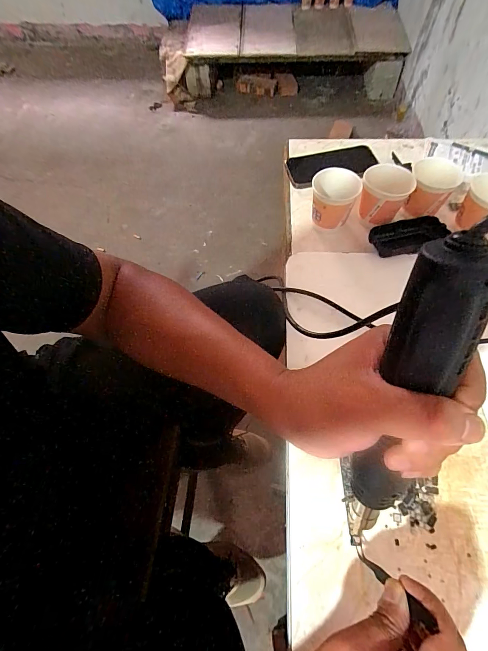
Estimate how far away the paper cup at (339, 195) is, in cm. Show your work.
Edge pixels: (335, 167), (335, 229)
True size ≈ 9.5 cm
Apparent size = 229 − 167 = 62 px
Focal length ≈ 330 px
Distance from the camera = focal length × true size / apparent size = 330 × 9.5 / 62 = 50.6 cm
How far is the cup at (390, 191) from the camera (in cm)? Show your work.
Edge pixels: (387, 163), (387, 223)
True size ≈ 9.2 cm
Apparent size = 223 − 163 = 60 px
Distance from the camera = focal length × true size / apparent size = 330 × 9.2 / 60 = 50.6 cm
